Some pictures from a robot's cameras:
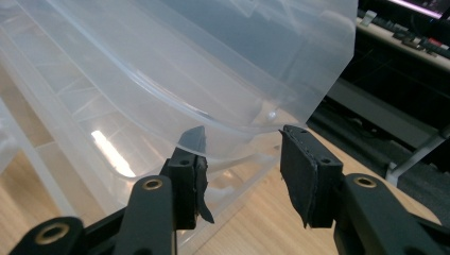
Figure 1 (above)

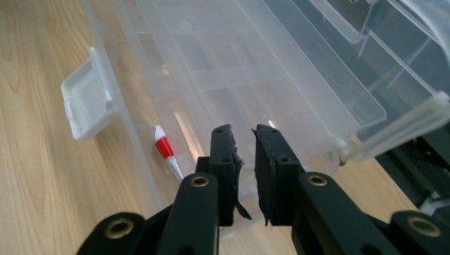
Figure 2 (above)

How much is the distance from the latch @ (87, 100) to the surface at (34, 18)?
That's roughly 22 centimeters.
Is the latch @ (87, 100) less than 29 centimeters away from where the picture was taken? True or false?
True
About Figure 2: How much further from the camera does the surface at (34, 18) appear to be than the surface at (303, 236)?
Roughly 25 centimeters.
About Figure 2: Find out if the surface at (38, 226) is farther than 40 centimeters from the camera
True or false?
False
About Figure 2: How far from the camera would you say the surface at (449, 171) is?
The camera is 168 centimeters from the surface at (449, 171).
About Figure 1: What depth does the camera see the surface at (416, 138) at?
Roughly 134 centimeters from the viewpoint.
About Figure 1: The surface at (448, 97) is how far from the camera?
I'd say 146 centimeters.
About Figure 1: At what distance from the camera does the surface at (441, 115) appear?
I'd say 147 centimeters.
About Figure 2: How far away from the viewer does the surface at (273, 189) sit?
It's about 8 centimeters away.
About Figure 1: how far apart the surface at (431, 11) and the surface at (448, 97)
That's roughly 65 centimeters.
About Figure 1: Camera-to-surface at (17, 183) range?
Depth: 21 centimeters.
